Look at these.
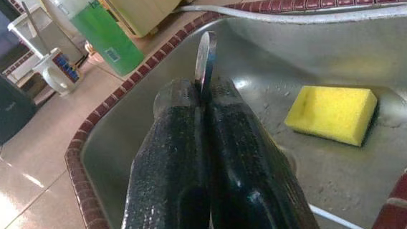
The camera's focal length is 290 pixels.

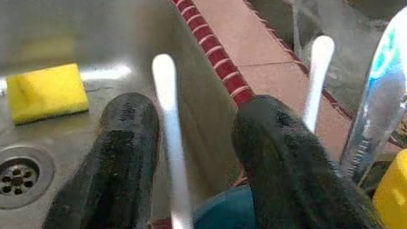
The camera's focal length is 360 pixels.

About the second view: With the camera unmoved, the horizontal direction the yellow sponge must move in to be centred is right.
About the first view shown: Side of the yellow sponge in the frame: right.
